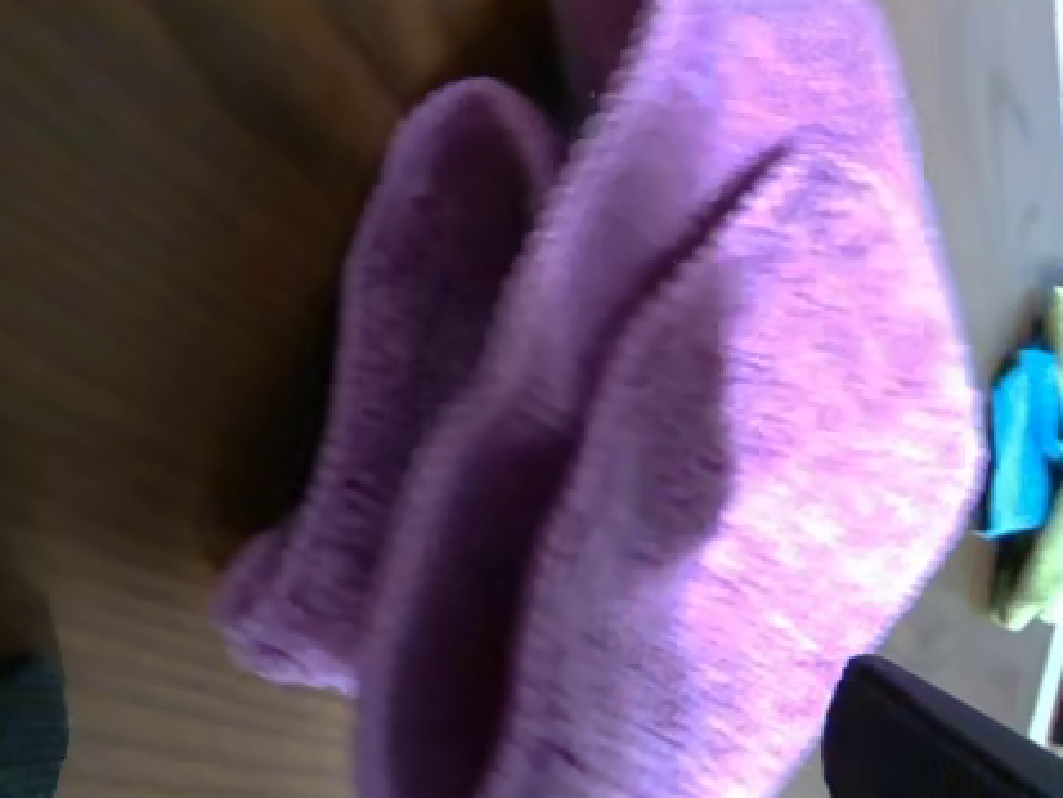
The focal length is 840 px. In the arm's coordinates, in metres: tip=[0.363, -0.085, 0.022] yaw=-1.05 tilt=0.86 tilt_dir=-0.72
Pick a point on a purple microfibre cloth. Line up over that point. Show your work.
Purple microfibre cloth: at (667, 516)
Where the gripper would land: (428, 693)
Error right in the image ≈ 0.031 m
Error up in the image ≈ 0.017 m
Image right, in the arm's axes = (cos(yaw), sin(yaw)) = (cos(-1.05), sin(-1.05)) = (0.498, -0.867)
Image up, in the arm's axes = (-sin(yaw), cos(yaw)) = (0.867, 0.498)
Move = error right × image right + error up × image up = 0.031 × (0.498, -0.867) + 0.017 × (0.867, 0.498) = (0.030, -0.018) m
Target = tip + move = (0.363, -0.085) + (0.030, -0.018) = (0.393, -0.103) m
Length of the move = √(0.030² + (-0.018)²) = 0.035 m
Lined up before the move (within 0.02 m)? 0.035 ≥ 0.02, so no
